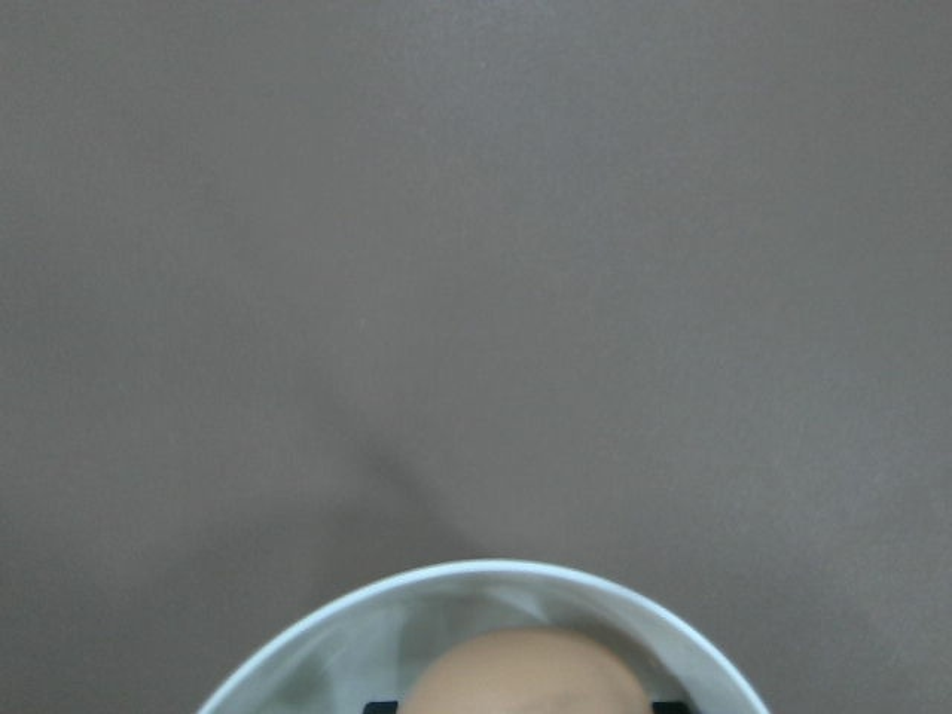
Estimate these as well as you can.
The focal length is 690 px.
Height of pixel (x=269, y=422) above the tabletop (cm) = 0
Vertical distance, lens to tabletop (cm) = 17
